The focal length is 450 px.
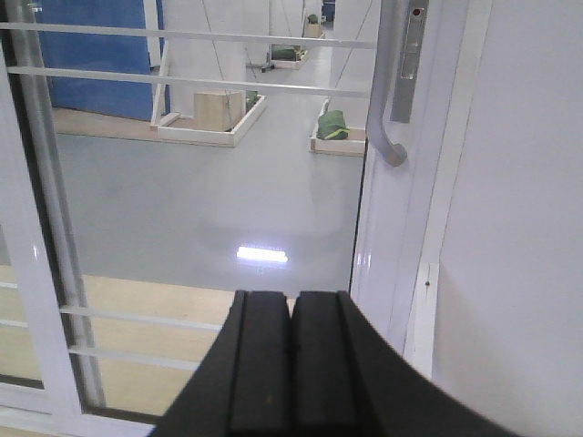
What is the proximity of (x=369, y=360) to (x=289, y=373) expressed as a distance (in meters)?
0.01

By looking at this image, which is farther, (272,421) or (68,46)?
(68,46)

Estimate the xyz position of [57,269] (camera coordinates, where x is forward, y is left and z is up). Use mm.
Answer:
(879, 438, -131)

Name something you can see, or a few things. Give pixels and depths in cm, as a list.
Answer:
- grey lock plate (408, 63): 60.5 cm

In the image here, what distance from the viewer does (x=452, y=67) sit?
602 millimetres

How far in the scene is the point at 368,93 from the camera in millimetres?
645

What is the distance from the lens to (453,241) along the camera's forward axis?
2.338 feet

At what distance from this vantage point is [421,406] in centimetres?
7.0

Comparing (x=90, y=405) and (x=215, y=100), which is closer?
(x=215, y=100)

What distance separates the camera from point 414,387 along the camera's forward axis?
0.07 metres

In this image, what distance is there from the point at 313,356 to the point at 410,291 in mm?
709

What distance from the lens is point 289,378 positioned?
81 mm

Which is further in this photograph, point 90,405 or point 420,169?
point 90,405

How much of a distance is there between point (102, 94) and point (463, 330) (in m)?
0.72

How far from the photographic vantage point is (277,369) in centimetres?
8.3

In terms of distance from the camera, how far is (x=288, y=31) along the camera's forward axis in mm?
630

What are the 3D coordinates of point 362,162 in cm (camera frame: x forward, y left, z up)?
(69.7, -12.0, 6.1)

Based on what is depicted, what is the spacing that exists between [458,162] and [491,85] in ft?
0.38
